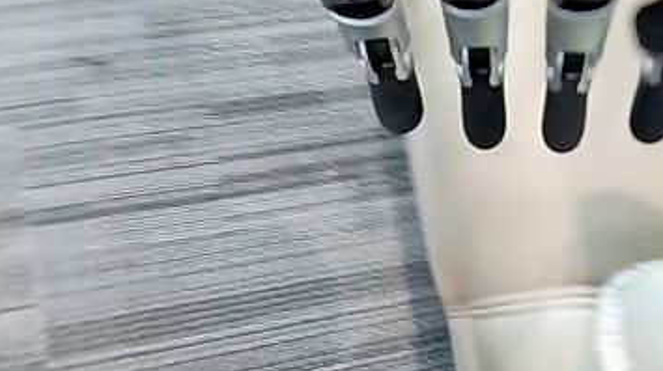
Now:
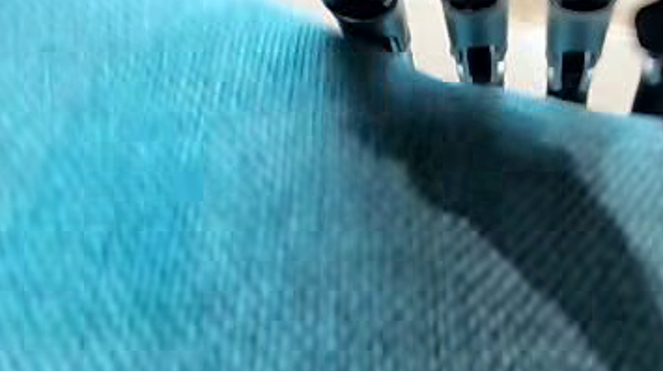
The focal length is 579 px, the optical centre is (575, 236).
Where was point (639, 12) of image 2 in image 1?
on the gripper
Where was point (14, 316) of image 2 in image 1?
out of view
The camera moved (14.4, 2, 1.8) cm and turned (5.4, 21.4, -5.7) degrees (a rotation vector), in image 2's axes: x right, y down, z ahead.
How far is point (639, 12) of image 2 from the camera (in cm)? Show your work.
Match in image 1: it moves with the camera, so can't triangulate
Depth by eye: about 6.6 cm
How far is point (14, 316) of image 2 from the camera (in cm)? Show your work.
Match in image 1: out of view, so can't triangulate
Depth by eye: about 9.0 cm
